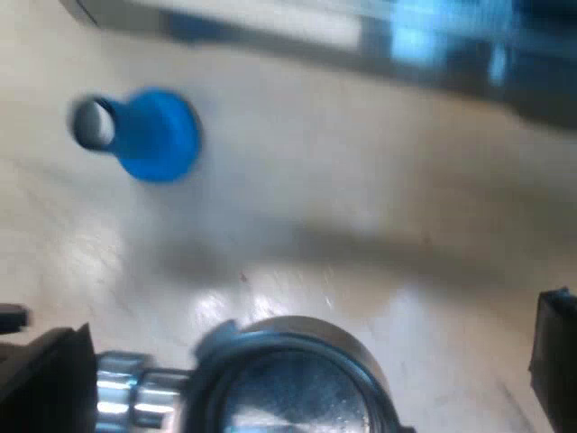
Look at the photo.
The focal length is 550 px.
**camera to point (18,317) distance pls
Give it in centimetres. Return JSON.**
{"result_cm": 21.2}

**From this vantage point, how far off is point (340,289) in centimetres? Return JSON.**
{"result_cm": 30.2}

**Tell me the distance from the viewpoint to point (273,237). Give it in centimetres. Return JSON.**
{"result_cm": 30.7}

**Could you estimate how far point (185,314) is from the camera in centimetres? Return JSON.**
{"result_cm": 32.1}

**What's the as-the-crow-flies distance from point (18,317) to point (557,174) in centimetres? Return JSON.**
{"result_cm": 25.1}

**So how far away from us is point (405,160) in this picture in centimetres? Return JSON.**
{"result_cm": 28.9}

